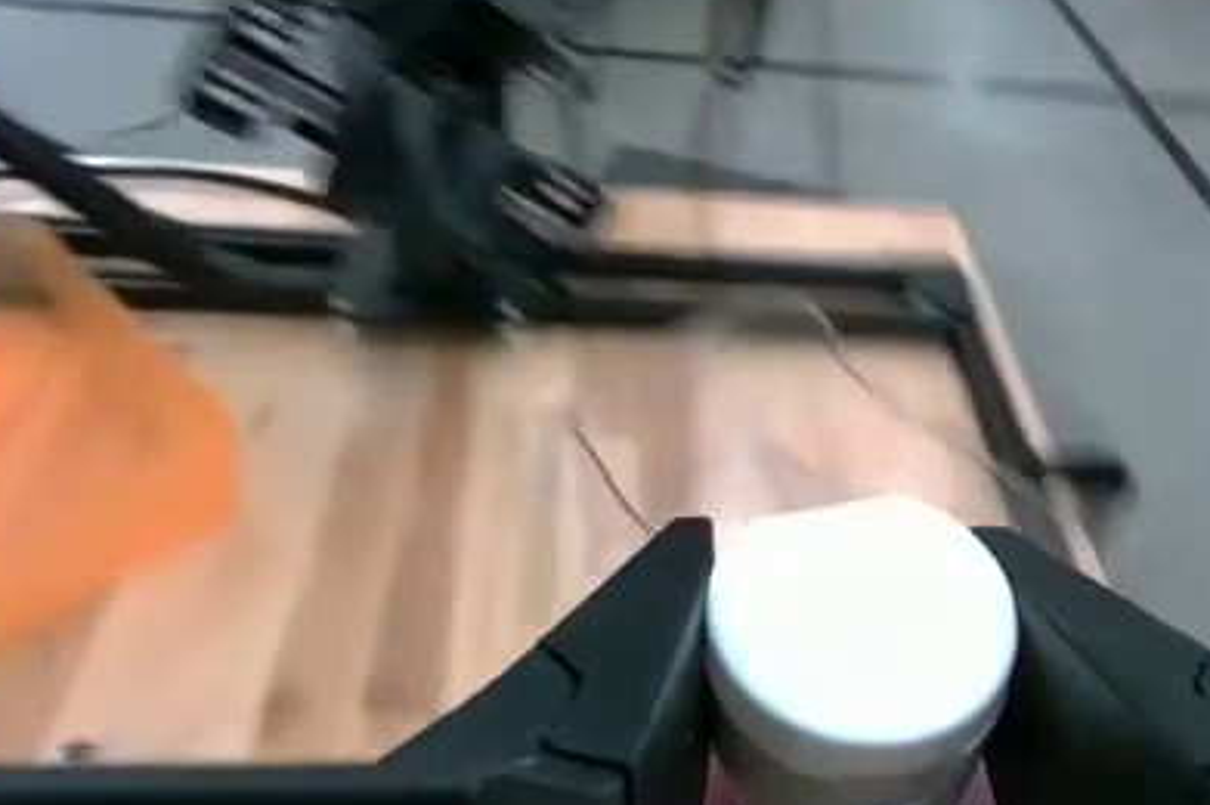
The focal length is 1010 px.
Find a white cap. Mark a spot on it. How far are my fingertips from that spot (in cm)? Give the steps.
Where the fingertips would meet: pixel (850, 569), depth ≈ 10.9 cm
White cap: pixel (861, 611), depth ≈ 8.0 cm
Ahead = object depth - fingertip depth = 8.0 - 10.9 = -2.9 cm
Right of the fingertips ≈ -0.2 cm
Down from the fingertips ≈ -0.1 cm
Distance = √(ahead² + right² + down²) = √((-2.9)² + (-0.2)² + (-0.1)²) = 2.9 cm
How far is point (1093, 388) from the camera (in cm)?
206.0
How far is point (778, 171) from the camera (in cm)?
249.6
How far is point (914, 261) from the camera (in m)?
0.78
